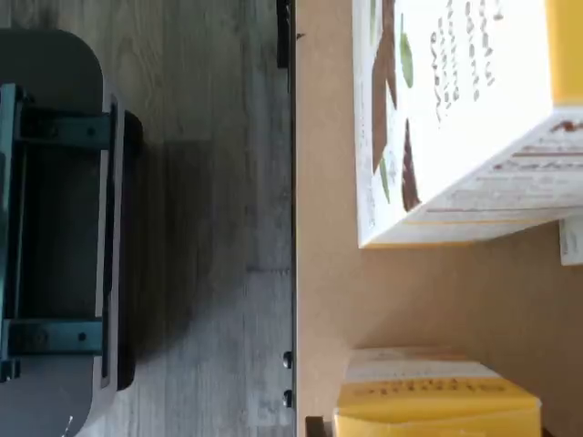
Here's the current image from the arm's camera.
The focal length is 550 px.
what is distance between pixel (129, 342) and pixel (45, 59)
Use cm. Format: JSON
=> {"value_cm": 43.3}
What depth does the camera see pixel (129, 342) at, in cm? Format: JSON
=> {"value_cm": 86.7}
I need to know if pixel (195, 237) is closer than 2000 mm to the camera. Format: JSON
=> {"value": true}
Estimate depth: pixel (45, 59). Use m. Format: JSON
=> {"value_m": 0.673}
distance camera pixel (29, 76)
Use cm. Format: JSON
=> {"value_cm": 66.9}
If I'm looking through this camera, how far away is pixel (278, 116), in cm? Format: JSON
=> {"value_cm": 100.4}
